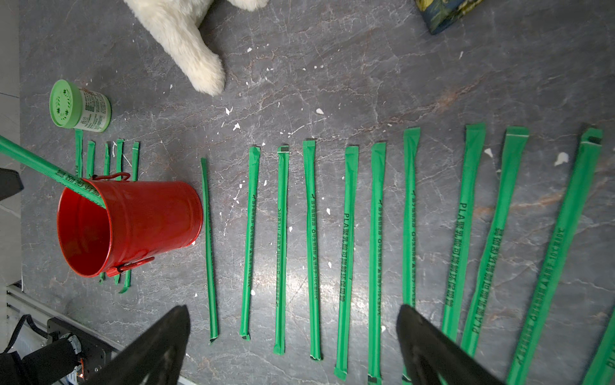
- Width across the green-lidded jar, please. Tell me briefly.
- From the image, the width of the green-lidded jar is estimated at 6.0 cm.
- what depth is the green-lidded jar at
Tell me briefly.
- In this image, the depth of the green-lidded jar is roughly 32.9 cm.
